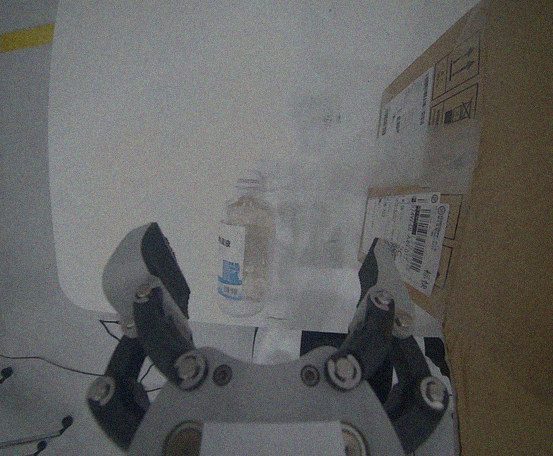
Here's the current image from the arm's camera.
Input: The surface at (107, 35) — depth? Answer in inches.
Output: 10.1 inches, roughly.
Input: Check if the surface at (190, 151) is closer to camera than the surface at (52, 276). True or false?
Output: true
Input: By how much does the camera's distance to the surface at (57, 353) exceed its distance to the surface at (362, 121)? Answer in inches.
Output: About 29.2 inches.
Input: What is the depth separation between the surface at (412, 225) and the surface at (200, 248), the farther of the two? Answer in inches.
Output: Around 4.7 inches, I think.
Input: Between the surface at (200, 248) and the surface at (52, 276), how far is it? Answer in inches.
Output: Just about 46.1 inches.
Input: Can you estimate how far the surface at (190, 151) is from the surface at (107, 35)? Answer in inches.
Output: I'd say 7.8 inches.
